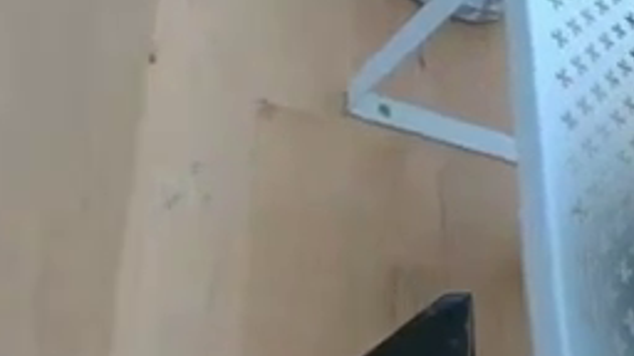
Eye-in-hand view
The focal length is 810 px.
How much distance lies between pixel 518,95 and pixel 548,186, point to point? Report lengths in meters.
0.037 meters
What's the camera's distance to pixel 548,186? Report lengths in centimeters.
23.1 centimeters
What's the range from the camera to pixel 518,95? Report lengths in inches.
9.9 inches
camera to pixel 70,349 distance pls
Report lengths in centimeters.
29.3 centimeters
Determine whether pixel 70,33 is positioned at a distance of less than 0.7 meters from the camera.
yes
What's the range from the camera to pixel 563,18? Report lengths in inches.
10.5 inches
